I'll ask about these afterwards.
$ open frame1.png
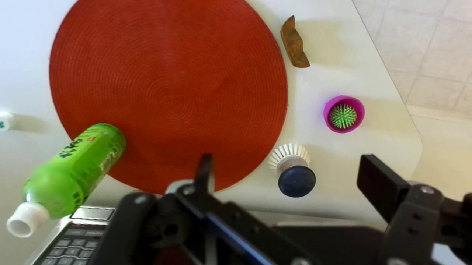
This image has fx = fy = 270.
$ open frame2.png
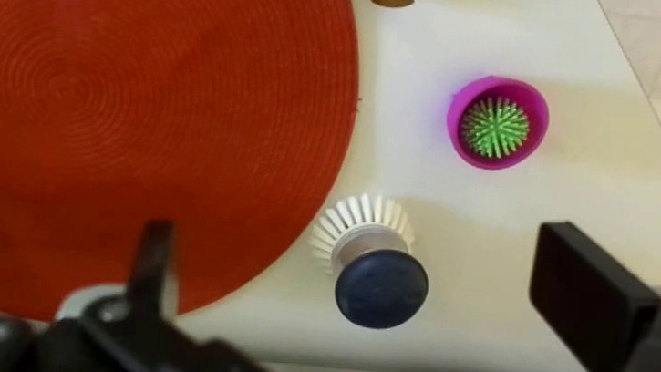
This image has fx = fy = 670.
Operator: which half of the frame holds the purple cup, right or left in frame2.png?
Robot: right
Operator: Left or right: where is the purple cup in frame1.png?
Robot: right
